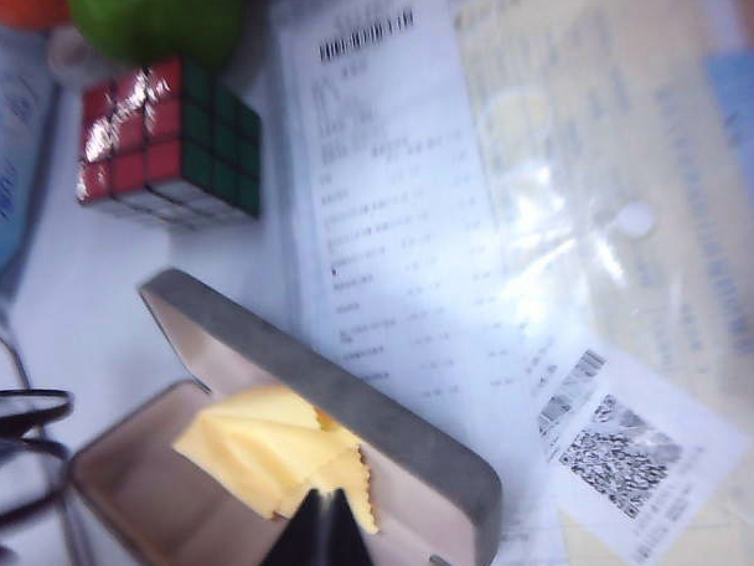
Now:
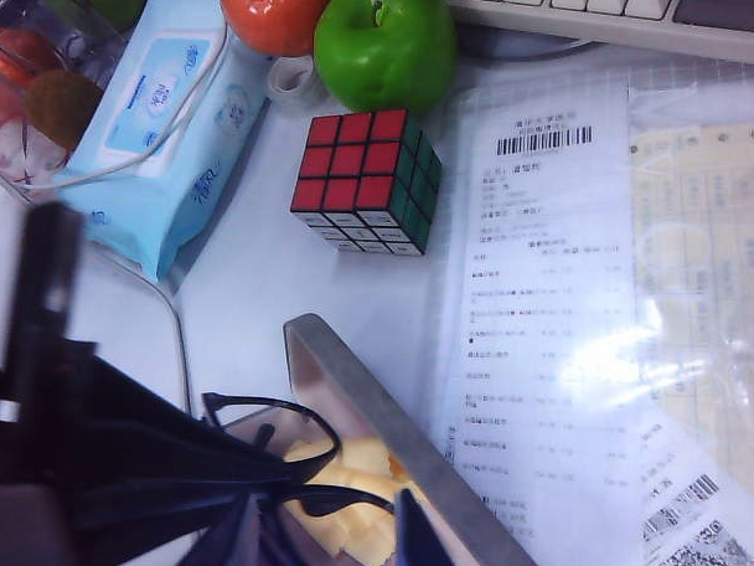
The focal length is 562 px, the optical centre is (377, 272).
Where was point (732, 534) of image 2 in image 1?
[626, 405]
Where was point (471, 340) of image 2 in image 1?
[334, 272]
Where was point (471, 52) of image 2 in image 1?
out of view
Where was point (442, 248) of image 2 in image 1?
[286, 181]
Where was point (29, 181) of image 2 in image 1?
out of view
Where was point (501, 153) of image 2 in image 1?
[326, 60]
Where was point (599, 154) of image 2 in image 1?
[424, 36]
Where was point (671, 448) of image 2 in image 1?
[550, 331]
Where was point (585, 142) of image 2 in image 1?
[408, 26]
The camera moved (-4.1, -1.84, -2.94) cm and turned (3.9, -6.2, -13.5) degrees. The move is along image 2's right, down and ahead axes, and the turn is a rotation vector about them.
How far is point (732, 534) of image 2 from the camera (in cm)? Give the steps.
Match in image 1: (626, 405)
Lens distortion: small
With the camera's turn undone = (626, 405) rotated by (-3.9, 6.2, 13.5) degrees = (662, 521)
Parallax in x = 662 - 732 = -70 px
Pixels from centre = 662 - 377 = 285 px
Depth = (focal length * move right - pixels from centre * move ahead) / parallax = (562 * (-4.1) - 285 * (-2.94)) / (-70) = (-2304.2 - (-837.9)) / (-70) = -1466.3 / (-70) = 20.9 cm
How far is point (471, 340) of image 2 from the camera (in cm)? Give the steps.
Match in image 1: (334, 272)
Lens distortion: small
With the camera's turn undone = (334, 272) rotated by (-3.9, 6.2, 13.5) degrees = (391, 307)
Parallax in x = 391 - 471 = -80 px
Pixels from centre = 391 - 377 = 14 px
Depth = (focal length * move right - pixels from centre * move ahead) / parallax = (562 * (-4.1) - 14 * (-2.94)) / (-80) = (-2304.2 - (-41.16)) / (-80) = -2263.04 / (-80) = 28.3 cm
